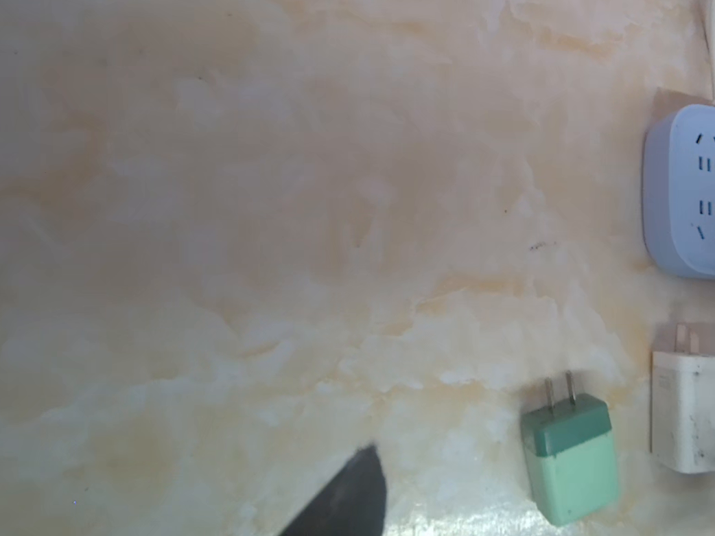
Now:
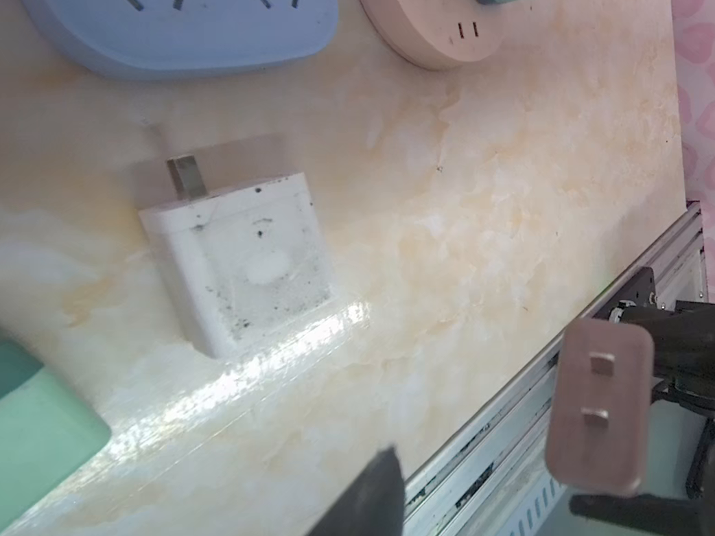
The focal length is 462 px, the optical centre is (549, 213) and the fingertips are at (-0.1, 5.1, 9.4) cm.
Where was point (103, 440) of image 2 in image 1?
[619, 494]
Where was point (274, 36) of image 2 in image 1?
out of view
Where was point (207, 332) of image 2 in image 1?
[679, 449]
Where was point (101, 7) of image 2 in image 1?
[688, 235]
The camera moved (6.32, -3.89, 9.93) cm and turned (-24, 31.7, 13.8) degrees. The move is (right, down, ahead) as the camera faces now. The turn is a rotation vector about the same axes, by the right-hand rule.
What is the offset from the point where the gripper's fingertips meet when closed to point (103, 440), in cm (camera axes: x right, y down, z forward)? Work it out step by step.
Same point in image 1: (619, 494)
Lens distortion: small
With the camera's turn undone = (619, 494) rotated by (24, -31.7, -13.8) degrees = (399, 284)
Parallax in x = 399 - 103 = 296 px
Pixels from centre = 399 - 549 = -150 px
Depth = (focal length × move right - pixels from centre × move ahead) / parallax = (462 × 6.32 - (-150) × 9.93) / 296 = (2919.84 - (-1489.5)) / 296 = 4409.34 / 296 = 14.9 cm
Right of the camera ≈ -14.4 cm
Down from the camera ≈ 6.9 cm
Offset = (right, down, depth) - fingertips = (-14.4, 6.9, 14.9) - (-0.1, 5.1, 9.4) = (-14.3, 1.8, 5.5) cm
Is that point where the fingertips would close? no
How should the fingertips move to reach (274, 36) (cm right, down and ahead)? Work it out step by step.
Same point in image 1: out of view, so can't triangulate
Depth by eye ≈ 18.8 cm
Right of the camera ≈ -11.2 cm
Down from the camera ≈ -6.8 cm
Offset = (right, down, depth) - fingertips = (-11.2, -6.8, 18.8) - (-0.1, 5.1, 9.4) = (-11.1, -11.9, 9.4) cm
Is that point where the fingertips would close? no
